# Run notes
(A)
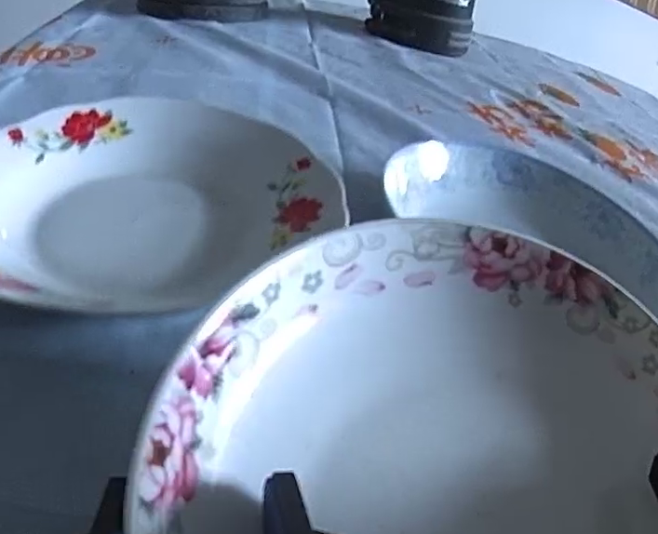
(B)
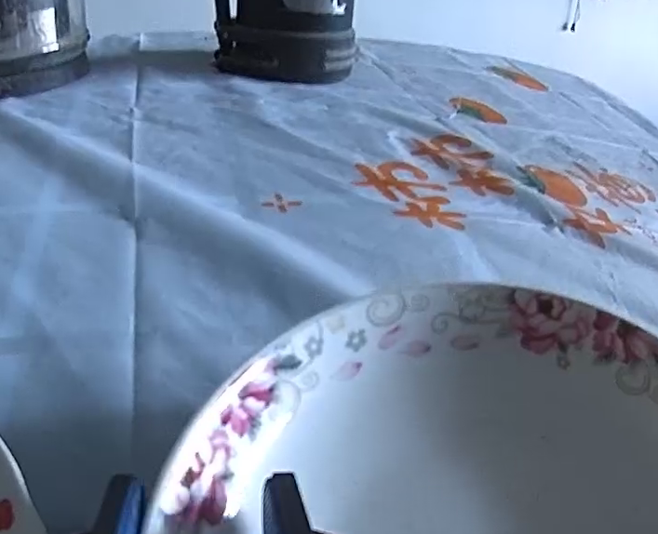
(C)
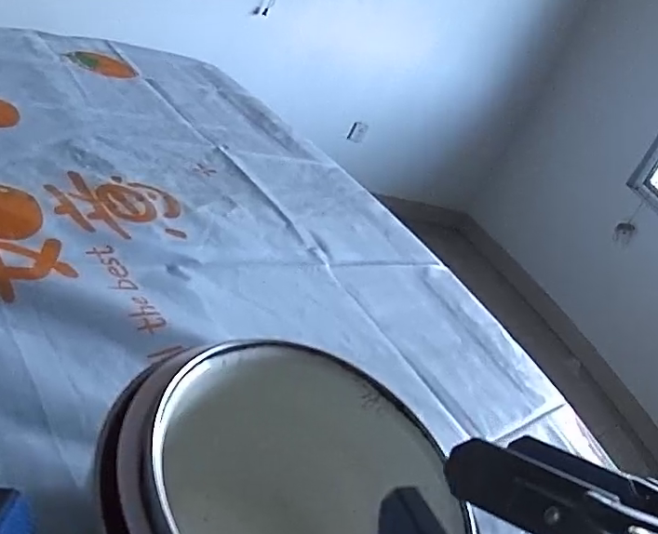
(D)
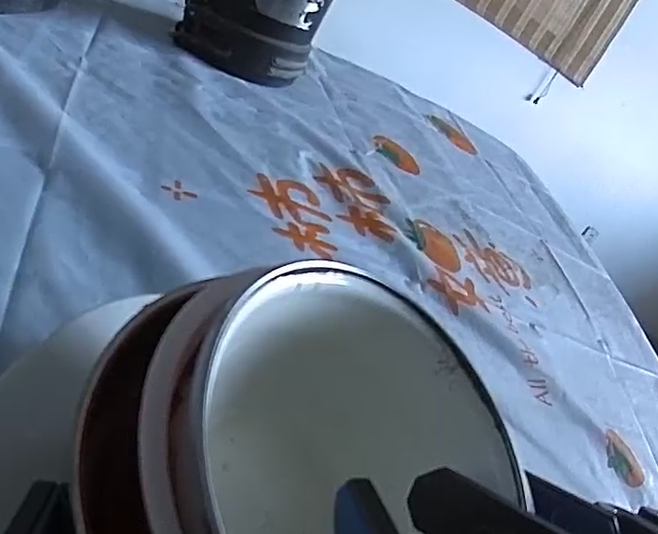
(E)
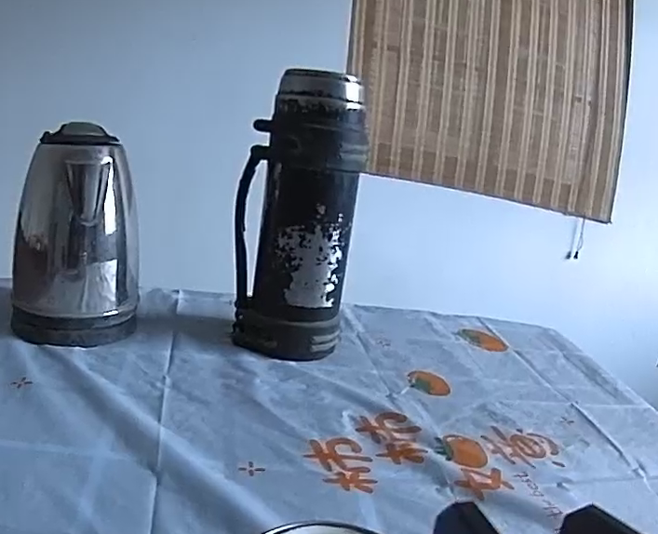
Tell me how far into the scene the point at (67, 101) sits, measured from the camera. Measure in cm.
170.4 cm

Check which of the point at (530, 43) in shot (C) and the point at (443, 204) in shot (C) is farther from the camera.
The point at (443, 204) in shot (C)

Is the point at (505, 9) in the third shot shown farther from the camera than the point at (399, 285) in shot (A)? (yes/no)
Yes

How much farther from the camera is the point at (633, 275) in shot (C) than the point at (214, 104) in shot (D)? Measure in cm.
242.9 cm

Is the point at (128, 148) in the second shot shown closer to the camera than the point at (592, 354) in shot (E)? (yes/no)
Yes

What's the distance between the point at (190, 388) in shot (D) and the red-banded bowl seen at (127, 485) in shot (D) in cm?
2.1 cm

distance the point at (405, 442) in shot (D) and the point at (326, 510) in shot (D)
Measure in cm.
3.1 cm

